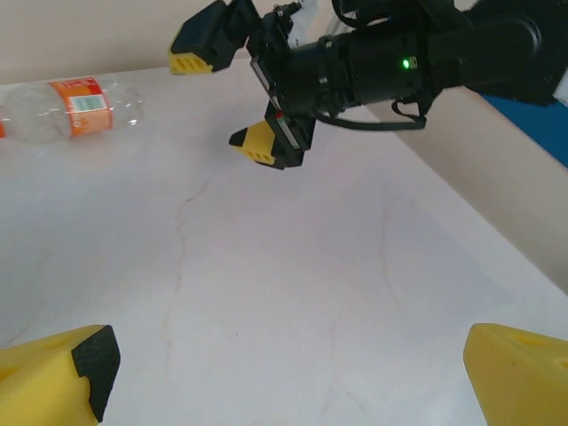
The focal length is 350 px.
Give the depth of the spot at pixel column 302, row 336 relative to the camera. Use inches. around 13.8 in
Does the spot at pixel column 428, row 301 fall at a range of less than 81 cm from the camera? yes
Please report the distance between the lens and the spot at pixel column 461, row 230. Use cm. around 56.7 cm
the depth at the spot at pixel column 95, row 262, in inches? around 12.4 in
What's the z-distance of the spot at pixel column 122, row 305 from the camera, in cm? around 30.2 cm
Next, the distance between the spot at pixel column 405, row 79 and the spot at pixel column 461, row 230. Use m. around 0.402 m
